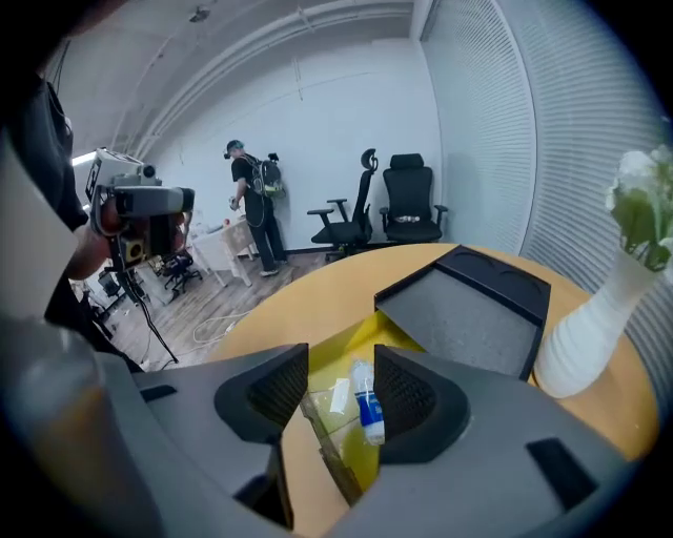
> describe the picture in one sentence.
a wide-angle view from a gripper shows its two jaws around a small blue and white item over a round table, with office chairs and a person in the background.
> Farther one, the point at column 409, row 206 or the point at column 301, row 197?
the point at column 301, row 197
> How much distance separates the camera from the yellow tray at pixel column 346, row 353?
21.7cm
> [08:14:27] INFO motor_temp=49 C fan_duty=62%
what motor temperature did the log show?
49 C
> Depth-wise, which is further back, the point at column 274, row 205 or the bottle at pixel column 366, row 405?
the point at column 274, row 205
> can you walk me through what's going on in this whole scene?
a gripper with dark textured jaws is reaching toward a blue and white item in a yellow compartment on a round wooden table, next to a dark tray and a white vase of flowers. behind it are two black office chairs and a person wearing a backpack and cap by a white table. another gripper-like device is held up on the left.
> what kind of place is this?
it looks like an office or workshop room with white walls and a wood-look floor.
